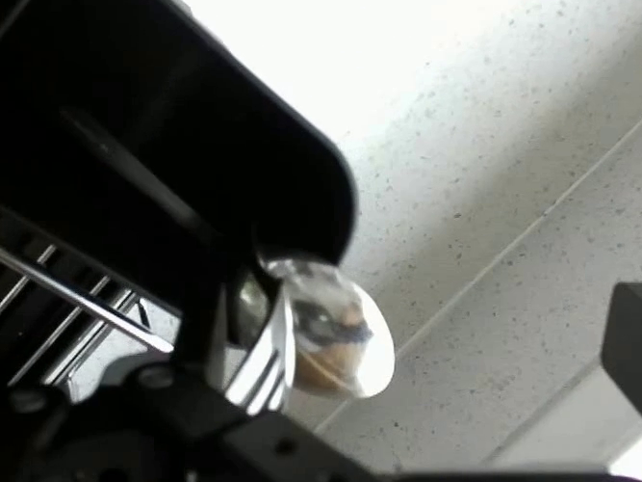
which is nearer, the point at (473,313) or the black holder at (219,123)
the black holder at (219,123)
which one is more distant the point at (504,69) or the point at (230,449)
the point at (504,69)
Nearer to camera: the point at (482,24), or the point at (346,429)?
the point at (482,24)
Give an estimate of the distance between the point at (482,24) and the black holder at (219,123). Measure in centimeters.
27.0 cm
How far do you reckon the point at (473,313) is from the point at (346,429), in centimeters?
11.3 cm
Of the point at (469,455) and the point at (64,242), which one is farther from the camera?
the point at (469,455)
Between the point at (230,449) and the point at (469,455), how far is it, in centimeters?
34.4 cm
